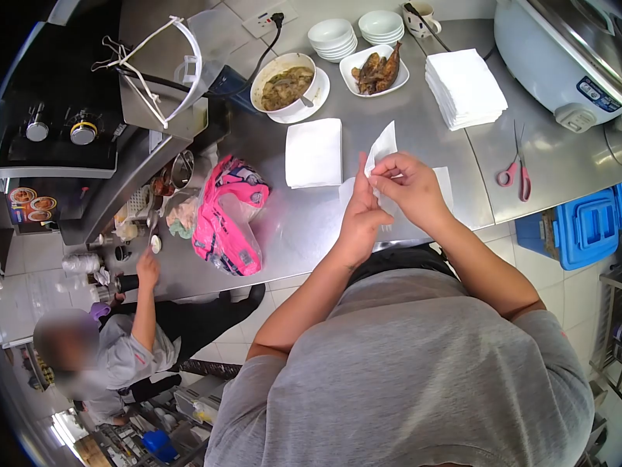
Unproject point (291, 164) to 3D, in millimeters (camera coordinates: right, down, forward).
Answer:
(-45, -155, 524)

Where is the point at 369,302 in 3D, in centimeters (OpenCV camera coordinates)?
(7.9, 9.3, 30.6)

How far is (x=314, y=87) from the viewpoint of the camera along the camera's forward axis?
529 millimetres

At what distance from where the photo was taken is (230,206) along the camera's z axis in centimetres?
54.6

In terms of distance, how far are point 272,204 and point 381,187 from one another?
369 millimetres

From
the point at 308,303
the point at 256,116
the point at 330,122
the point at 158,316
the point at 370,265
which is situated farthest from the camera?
the point at 158,316

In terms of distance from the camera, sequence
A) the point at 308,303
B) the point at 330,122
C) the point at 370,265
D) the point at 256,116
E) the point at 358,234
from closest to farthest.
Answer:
the point at 358,234 → the point at 308,303 → the point at 370,265 → the point at 330,122 → the point at 256,116

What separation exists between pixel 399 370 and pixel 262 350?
226 millimetres

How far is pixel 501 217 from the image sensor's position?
398mm

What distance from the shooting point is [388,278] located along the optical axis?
326mm

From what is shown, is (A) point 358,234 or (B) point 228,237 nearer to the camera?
(A) point 358,234

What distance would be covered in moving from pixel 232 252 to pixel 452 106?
60.1cm

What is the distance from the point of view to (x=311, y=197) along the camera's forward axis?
1.886ft

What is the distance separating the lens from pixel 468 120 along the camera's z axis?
38.3 cm

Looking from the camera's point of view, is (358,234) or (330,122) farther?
(330,122)

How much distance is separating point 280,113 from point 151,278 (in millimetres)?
614

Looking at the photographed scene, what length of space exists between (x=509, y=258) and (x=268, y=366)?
1487mm

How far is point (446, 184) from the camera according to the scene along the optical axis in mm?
446

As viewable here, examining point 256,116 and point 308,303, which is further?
point 256,116

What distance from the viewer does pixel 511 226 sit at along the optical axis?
1.008 metres

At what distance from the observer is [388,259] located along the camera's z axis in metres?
0.405

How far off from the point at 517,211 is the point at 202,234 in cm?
78.6

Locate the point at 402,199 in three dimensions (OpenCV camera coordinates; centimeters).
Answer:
(11.5, -4.3, 28.5)
